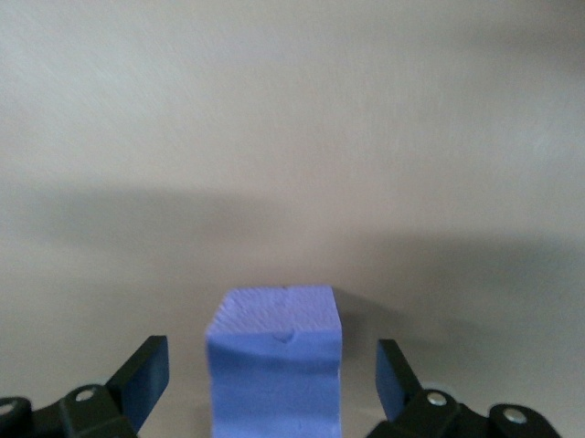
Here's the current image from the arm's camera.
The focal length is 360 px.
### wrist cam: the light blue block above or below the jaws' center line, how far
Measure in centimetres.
1.9 centimeters up

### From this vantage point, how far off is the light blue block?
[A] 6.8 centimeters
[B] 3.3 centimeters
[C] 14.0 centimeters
[C]

